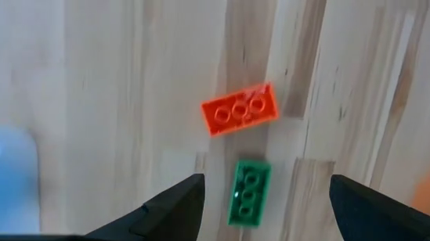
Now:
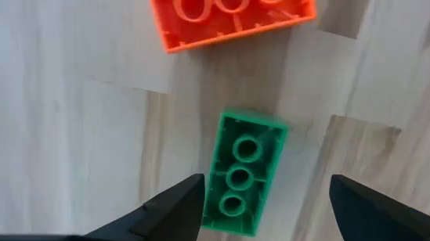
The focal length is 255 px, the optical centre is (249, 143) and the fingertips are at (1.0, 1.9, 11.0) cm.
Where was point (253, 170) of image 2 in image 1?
[255, 191]
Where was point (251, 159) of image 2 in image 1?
[253, 185]
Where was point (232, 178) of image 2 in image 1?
[244, 196]
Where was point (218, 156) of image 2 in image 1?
[236, 184]
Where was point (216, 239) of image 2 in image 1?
[236, 232]
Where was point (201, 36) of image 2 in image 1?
[226, 128]
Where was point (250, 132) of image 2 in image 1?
[252, 171]
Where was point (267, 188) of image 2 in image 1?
[264, 200]
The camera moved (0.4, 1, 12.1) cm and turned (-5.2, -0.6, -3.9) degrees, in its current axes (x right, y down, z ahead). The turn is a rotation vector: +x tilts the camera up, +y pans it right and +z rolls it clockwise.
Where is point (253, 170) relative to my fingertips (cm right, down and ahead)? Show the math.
Match in image 1: (255, 191)
Lens distortion: small
Without the rotation = (255, 191) rotated by (5.2, 0.6, 3.9) degrees = (255, 168)
Parallax in x = 255 − 253 = 2 px, too small to triangulate
Estimated depth ≈ 12.8 cm
Right of the camera = (x − centre x) × depth ÷ focal length = (253 − 249) × 12.8 ÷ 255 = 0.2 cm
Down from the camera = (y − centre y) × depth ÷ focal length = (170 − 143) × 12.8 ÷ 255 = 1.4 cm
Offset = (right, down, depth) − fingertips = (0.2, 1.4, 12.8) − (1.0, 1.9, 11.0) = (-0.8, -0.5, 1.8) cm
Between the fingers? no
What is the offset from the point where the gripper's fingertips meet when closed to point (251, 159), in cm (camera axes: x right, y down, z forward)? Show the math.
Match in image 1: (253, 185)
Lens distortion: small
Without the rotation = (253, 185) rotated by (5.2, 0.6, 3.9) degrees = (254, 162)
Parallax in x = 254 − 251 = 3 px, too small to triangulate
Estimated depth ≈ 12.3 cm
Right of the camera = (x − centre x) × depth ÷ focal length = (251 − 249) × 12.3 ÷ 255 = 0.1 cm
Down from the camera = (y − centre y) × depth ÷ focal length = (159 − 143) × 12.3 ÷ 255 = 0.8 cm
Offset = (right, down, depth) − fingertips = (0.1, 0.8, 12.3) − (1.0, 1.9, 11.0) = (-0.9, -1.1, 1.3) cm
Between the fingers? no
